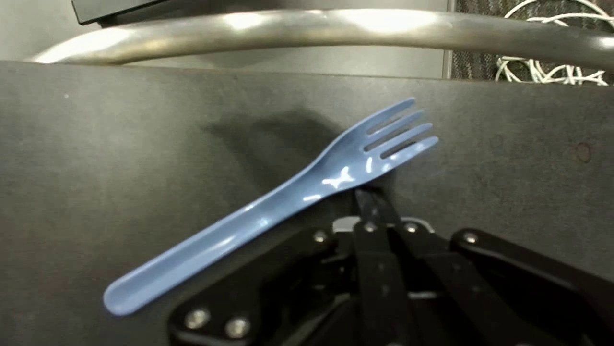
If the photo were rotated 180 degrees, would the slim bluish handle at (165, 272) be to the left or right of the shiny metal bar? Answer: Right.
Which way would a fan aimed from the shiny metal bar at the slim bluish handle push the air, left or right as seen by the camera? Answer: Left.
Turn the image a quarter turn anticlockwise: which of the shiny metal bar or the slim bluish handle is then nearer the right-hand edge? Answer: The slim bluish handle.
